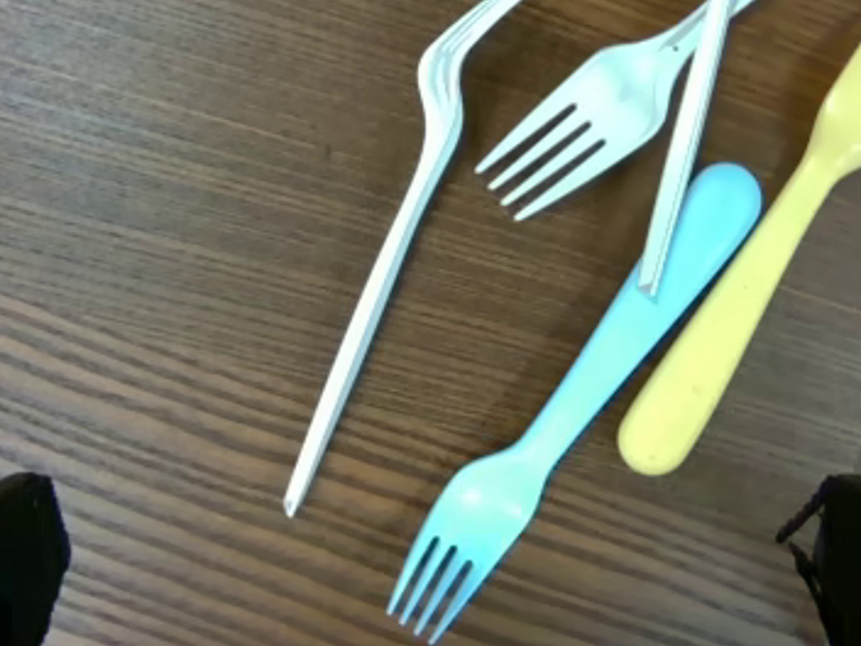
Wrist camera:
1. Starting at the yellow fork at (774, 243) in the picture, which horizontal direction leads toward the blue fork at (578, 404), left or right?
Left
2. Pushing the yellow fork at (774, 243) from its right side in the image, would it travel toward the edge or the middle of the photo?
The middle
